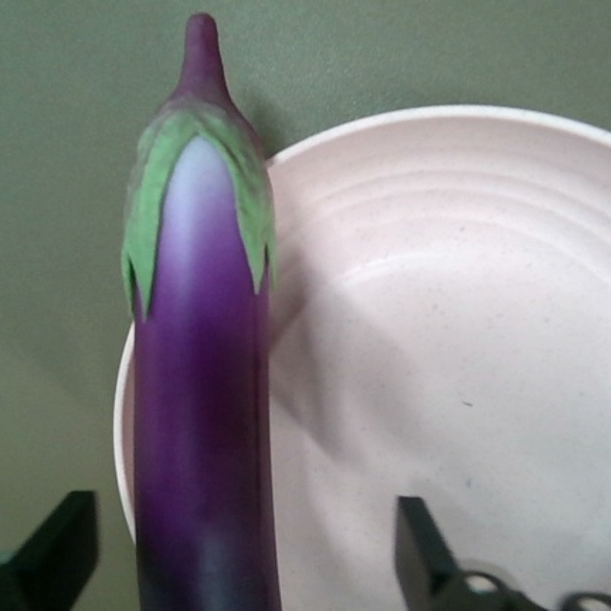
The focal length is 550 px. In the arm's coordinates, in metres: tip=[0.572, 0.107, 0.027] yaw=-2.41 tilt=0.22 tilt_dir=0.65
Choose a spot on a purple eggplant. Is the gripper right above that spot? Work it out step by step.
Purple eggplant: at (199, 217)
Spot straight below the gripper: (246, 531)
Error right in the picture ≈ 0.001 m
Error up in the picture ≈ 0.089 m
Picture right, in the arm's axes = (cos(yaw), sin(yaw)) = (cos(-2.41), sin(-2.41)) = (-0.744, -0.668)
Picture up, in the arm's axes = (-sin(yaw), cos(yaw)) = (0.668, -0.744)
Move = error right × picture right + error up × picture up = 0.001 × (-0.744, -0.668) + 0.089 × (0.668, -0.744) = (0.059, -0.067) m
Target = tip + move = (0.572, 0.107) + (0.059, -0.067) = (0.631, 0.040) m
Distance to move = √(0.059² + (-0.067)²) = 0.089 m
Lined up (within 0.02 m)? 0.089 ≥ 0.02, so no
